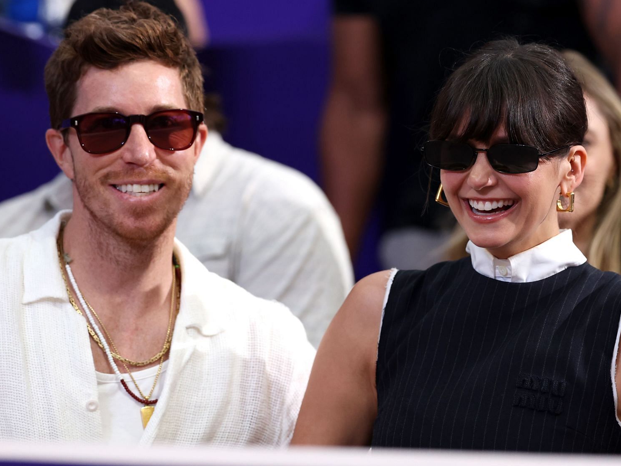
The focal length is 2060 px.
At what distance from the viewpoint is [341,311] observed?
3.45 metres

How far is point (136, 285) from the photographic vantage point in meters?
3.82

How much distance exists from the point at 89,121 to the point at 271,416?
0.64 m

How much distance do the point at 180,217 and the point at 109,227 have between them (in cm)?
155

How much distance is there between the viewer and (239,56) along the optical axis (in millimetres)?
7211

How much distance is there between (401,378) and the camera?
10.7 feet

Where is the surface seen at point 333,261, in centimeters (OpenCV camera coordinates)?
(6, 7, 533)

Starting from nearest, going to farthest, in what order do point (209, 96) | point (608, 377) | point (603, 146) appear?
point (608, 377), point (603, 146), point (209, 96)

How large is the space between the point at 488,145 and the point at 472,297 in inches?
10.3

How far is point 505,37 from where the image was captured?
4211mm

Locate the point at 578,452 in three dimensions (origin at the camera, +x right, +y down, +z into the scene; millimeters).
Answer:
(388, 317, 2963)

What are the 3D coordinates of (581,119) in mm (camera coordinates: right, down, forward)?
(440, -183, 3328)

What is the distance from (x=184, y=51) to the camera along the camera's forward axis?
3942 mm

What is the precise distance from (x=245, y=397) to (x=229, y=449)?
6.49 feet

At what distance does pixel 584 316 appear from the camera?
3.10 meters

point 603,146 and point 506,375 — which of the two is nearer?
point 506,375

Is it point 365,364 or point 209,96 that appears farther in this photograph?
point 209,96

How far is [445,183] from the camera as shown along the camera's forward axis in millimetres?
3278

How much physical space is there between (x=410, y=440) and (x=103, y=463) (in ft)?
4.56

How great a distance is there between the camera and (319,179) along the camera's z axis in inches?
279

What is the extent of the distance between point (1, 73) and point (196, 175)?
1195 mm

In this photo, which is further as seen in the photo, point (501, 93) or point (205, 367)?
point (205, 367)

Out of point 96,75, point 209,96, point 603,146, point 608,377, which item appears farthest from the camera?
point 209,96
